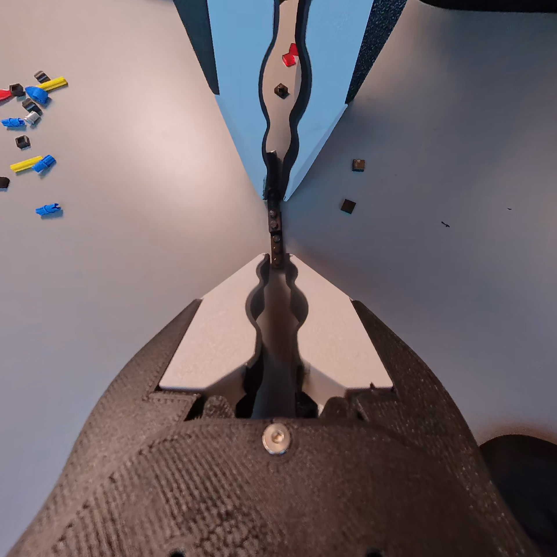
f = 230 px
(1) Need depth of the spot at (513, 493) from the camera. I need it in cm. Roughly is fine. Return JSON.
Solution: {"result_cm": 11}
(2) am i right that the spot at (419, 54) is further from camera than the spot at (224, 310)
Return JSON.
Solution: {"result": true}
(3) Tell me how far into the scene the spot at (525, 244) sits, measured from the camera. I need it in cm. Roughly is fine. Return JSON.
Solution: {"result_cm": 15}
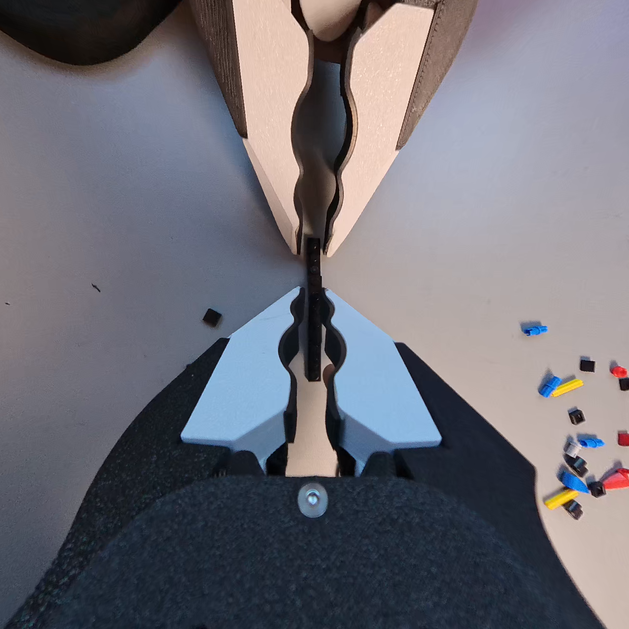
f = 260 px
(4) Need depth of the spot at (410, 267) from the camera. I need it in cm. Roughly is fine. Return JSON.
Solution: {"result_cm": 17}
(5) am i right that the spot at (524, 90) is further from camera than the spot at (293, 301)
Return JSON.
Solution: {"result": true}
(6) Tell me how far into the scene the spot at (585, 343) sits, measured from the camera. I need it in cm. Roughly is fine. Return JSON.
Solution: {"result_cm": 19}
